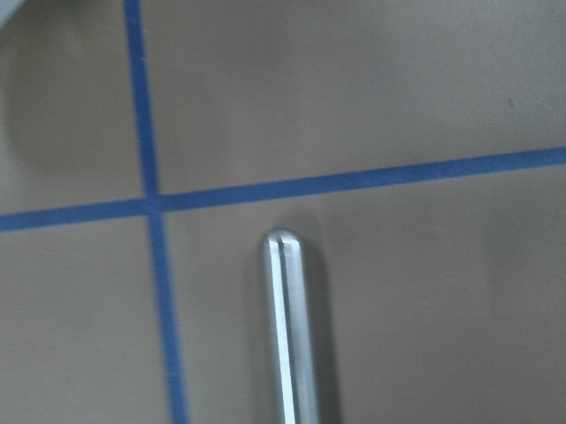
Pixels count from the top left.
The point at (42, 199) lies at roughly 23.3 cm from the camera.
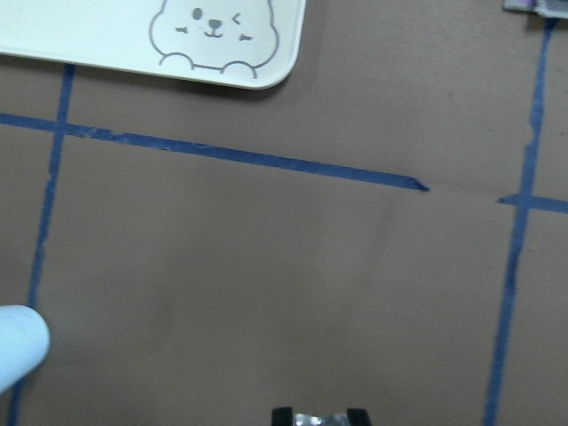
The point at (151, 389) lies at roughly 35.1 cm from the camera.
